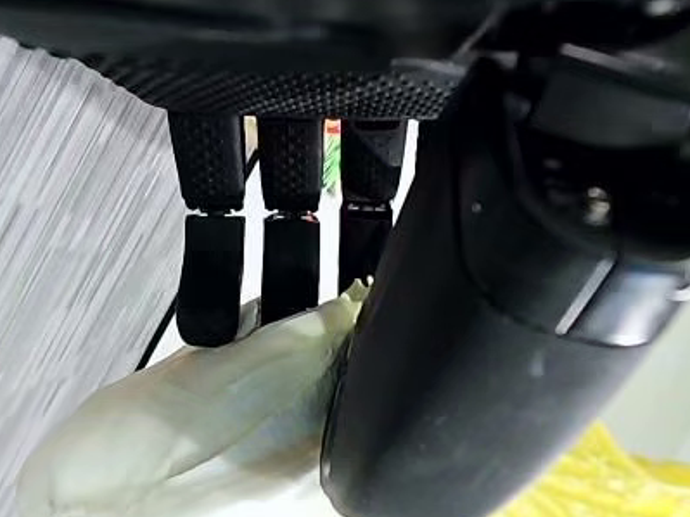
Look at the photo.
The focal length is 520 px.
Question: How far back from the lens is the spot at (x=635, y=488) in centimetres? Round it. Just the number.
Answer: 12

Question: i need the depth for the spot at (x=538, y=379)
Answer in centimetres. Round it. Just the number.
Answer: 6

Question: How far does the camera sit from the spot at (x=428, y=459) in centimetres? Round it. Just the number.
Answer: 7

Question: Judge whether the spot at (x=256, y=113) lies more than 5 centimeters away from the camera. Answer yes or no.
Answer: Yes.

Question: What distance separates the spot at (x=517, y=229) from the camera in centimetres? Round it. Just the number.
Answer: 5

